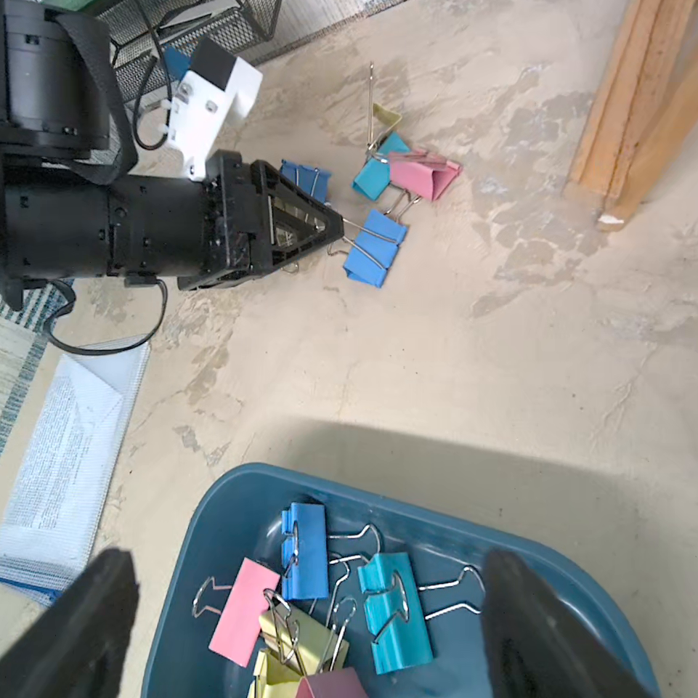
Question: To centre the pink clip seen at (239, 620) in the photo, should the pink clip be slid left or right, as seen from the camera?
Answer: right

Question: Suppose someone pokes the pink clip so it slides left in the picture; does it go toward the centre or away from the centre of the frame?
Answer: away from the centre

